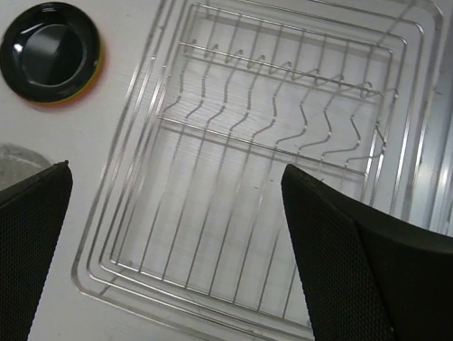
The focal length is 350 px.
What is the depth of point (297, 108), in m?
0.481
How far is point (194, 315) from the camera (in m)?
0.442
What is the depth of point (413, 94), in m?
0.473
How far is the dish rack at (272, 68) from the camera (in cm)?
46.5
